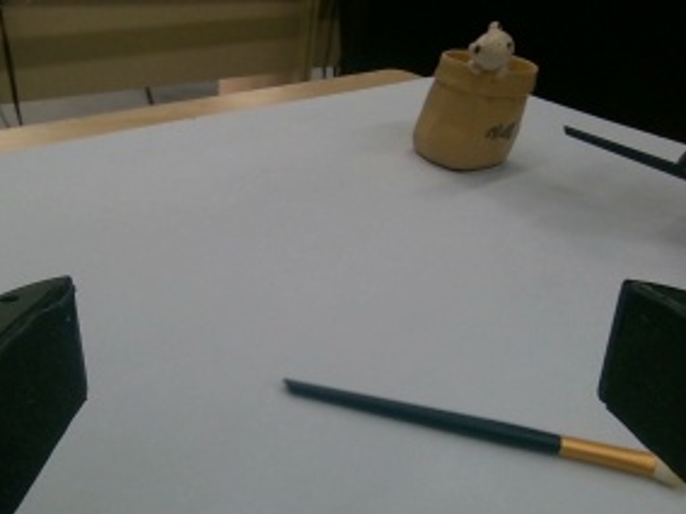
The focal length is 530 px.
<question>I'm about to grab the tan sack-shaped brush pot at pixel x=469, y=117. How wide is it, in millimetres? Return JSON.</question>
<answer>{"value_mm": 74}</answer>
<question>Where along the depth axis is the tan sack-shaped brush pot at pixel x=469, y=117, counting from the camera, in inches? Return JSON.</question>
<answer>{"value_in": 15.5}</answer>
